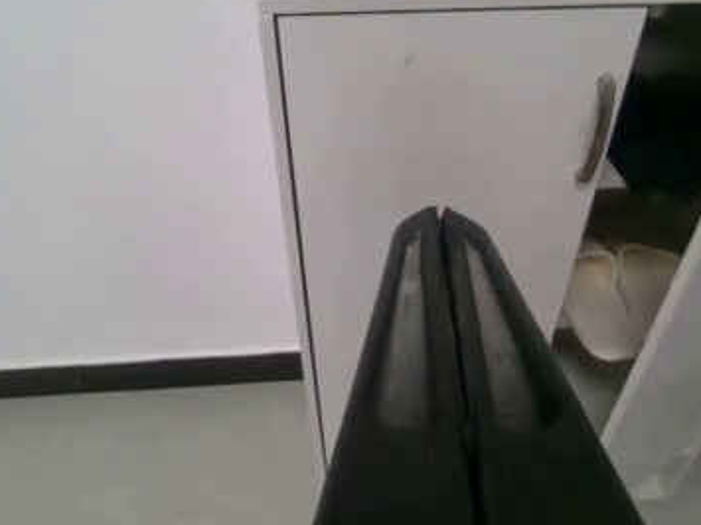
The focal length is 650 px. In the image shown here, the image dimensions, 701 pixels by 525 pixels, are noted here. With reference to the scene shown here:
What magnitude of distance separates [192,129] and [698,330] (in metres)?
0.585

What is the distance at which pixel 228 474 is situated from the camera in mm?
1000

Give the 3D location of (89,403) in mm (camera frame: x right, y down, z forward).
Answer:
(-425, 232, 1089)

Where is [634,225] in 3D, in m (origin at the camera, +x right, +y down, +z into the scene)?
(0.372, -0.048, 0.826)

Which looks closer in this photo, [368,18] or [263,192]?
[368,18]

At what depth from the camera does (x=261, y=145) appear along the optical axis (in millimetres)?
786

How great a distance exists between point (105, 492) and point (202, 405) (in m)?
0.187

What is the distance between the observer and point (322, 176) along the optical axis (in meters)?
0.477

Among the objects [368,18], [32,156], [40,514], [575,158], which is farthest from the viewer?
[40,514]

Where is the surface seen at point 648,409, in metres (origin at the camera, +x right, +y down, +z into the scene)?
(0.316, 0.156, 0.668)

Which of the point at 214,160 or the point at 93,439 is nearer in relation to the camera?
the point at 214,160

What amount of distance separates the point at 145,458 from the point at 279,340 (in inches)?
10.68

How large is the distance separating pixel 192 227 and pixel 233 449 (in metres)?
0.370

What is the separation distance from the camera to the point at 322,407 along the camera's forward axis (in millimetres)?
683

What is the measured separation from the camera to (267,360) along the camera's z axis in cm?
106.8

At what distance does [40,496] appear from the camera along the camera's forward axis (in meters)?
0.989

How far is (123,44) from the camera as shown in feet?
2.294

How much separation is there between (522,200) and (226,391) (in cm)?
72.6

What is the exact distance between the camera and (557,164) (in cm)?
49.1

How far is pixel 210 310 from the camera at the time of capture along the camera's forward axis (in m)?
0.992

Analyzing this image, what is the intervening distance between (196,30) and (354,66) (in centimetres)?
33.8

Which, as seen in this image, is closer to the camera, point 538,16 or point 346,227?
point 538,16

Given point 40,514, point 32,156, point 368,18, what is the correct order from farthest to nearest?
point 40,514, point 32,156, point 368,18
